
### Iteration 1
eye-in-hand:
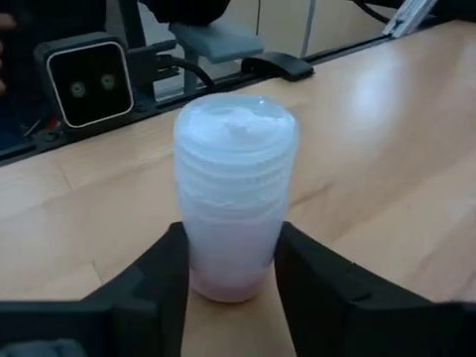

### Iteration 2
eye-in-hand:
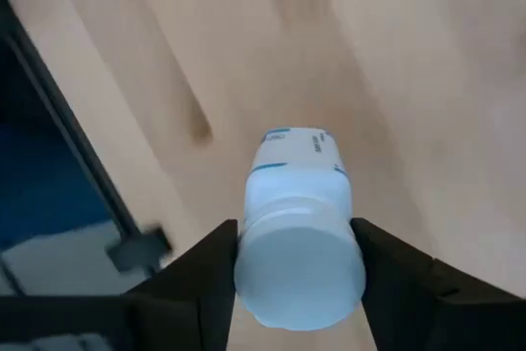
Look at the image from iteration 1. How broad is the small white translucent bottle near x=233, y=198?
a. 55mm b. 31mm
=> b.
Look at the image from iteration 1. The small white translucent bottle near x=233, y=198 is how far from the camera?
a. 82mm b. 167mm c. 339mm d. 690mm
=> a.
